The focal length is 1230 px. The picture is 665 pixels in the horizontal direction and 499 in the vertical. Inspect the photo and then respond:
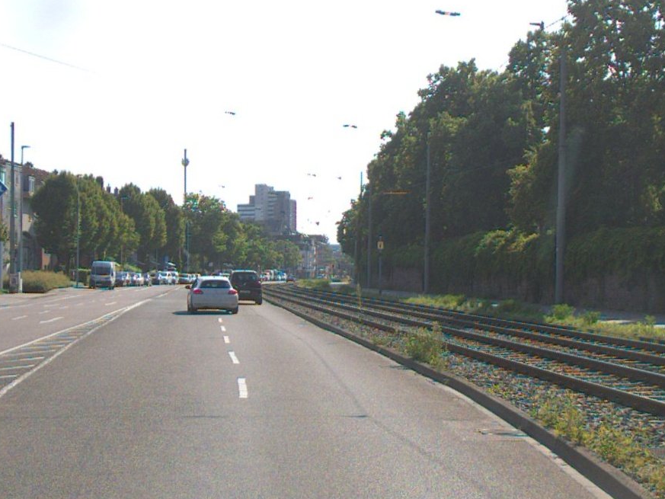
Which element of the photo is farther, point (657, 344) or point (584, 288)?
point (584, 288)

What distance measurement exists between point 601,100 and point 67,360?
133 feet

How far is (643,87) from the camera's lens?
56.0 m

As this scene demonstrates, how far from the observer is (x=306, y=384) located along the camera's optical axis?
672 inches

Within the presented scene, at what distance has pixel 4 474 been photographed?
9.19 metres

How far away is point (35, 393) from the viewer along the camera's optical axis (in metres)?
15.3

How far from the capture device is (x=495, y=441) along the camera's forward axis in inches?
452

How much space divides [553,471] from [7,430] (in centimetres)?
522

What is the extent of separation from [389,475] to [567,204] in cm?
4660

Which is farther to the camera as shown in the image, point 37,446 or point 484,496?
point 37,446

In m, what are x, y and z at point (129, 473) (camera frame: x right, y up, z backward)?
(-1.56, -1.64, -9.35)

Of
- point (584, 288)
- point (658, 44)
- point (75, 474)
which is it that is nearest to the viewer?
point (75, 474)

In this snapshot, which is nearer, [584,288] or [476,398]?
[476,398]

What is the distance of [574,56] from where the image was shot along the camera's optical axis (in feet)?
198

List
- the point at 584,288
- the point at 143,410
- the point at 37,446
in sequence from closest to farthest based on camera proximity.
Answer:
the point at 37,446 < the point at 143,410 < the point at 584,288

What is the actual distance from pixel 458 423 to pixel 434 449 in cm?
196

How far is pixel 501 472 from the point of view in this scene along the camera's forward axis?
9.65m

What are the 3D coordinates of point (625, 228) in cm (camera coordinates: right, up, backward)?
(1123, 74, -4762)

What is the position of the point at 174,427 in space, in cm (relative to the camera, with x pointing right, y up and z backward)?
(-157, -169, -1217)

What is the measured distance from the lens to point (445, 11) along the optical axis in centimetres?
2138

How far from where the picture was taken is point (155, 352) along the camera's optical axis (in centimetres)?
2321

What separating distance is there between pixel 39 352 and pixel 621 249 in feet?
93.4

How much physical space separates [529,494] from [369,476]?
4.32 ft
